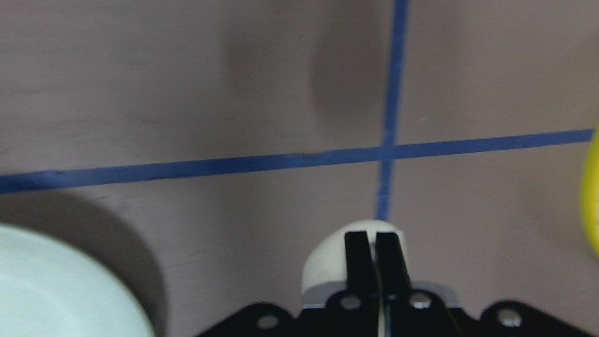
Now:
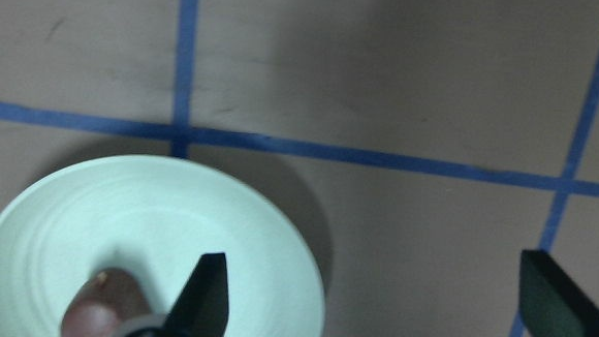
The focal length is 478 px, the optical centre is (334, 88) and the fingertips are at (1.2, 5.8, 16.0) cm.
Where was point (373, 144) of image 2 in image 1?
[181, 154]
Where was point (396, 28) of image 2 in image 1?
[178, 30]
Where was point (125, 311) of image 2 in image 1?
out of view
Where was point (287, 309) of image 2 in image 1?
out of view
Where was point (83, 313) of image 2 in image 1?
out of view
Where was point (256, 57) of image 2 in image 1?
[25, 88]
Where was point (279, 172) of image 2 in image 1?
[80, 207]
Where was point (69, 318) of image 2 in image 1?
out of view
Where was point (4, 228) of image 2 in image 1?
out of view
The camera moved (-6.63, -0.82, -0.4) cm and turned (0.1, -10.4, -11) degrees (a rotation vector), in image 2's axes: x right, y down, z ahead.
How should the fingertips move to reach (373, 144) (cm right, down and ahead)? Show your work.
In image 1: (181, 154)
Lens distortion: small
Corrected for the turn = (181, 154) rotated by (-0.1, 10.4, 11) degrees = (263, 131)
Disparity in x = 263 - 373 = -110 px
Pixels from centre = 263 - 334 = -71 px
Depth = (focal length * move right - pixels from centre * move ahead) / disparity = (478 * (-6.63) - (-71) * (-0.4)) / (-110) = (-3169.14 - 28.4) / (-110) = -3197.54 / (-110) = 29.1 cm
Right of the camera = (x - centre x) * depth / focal length = (373 - 334) * 29.1 / 478 = 2.4 cm
Down from the camera = (y - centre y) * depth / focal length = (144 - 88) * 29.1 / 478 = 3.4 cm
From the fingertips = (right, down, depth) - fingertips = (2.4, 3.4, 29.1) - (1.2, 5.8, 16.0) = (1.2, -2.4, 13.1) cm
Is that point where the fingertips would close? no
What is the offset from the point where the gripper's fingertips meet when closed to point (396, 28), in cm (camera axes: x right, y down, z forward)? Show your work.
In image 1: (178, 30)
Lens distortion: small
Corrected for the turn = (178, 30) rotated by (-0.1, 10.4, 11) degrees = (282, 14)
Disparity in x = 282 - 396 = -114 px
Pixels from centre = 282 - 334 = -52 px
Depth = (focal length * move right - pixels from centre * move ahead) / disparity = (478 * (-6.63) - (-52) * (-0.4)) / (-114) = (-3169.14 - 20.8) / (-114) = -3189.94 / (-114) = 28.0 cm
Right of the camera = (x - centre x) * depth / focal length = (396 - 334) * 28.0 / 478 = 3.6 cm
Down from the camera = (y - centre y) * depth / focal length = (28 - 88) * 28.0 / 478 = -3.5 cm
From the fingertips = (right, down, depth) - fingertips = (3.6, -3.5, 28.0) - (1.2, 5.8, 16.0) = (2.4, -9.3, 12.0) cm
Is that point where the fingertips would close? no
